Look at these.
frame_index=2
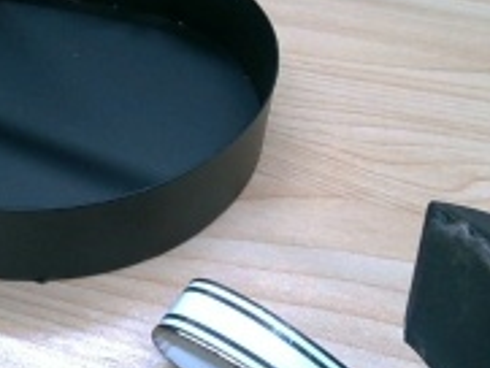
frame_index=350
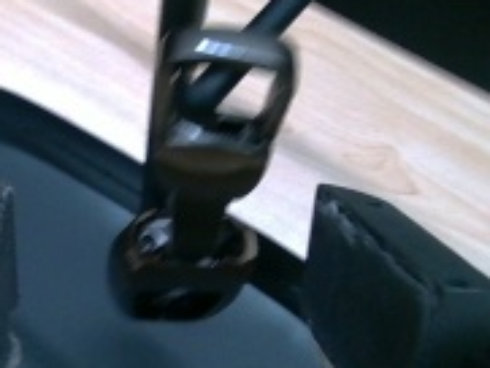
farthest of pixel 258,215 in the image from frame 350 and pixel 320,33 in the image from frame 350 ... Pixel 320,33 in the image from frame 350
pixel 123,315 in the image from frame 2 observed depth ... 16 centimetres
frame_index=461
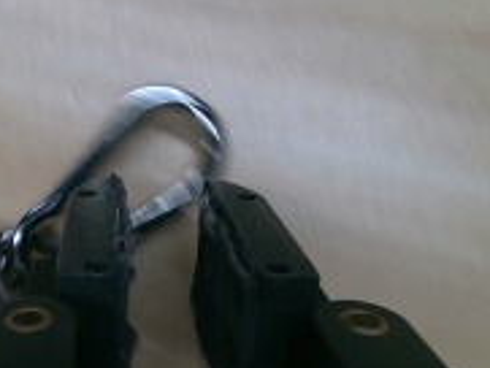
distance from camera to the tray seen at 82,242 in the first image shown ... 15 centimetres
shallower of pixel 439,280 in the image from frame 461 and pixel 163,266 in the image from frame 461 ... Pixel 163,266 in the image from frame 461
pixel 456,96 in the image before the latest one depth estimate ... 34 centimetres
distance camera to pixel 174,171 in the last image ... 10 centimetres
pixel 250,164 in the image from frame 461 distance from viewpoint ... 12 centimetres
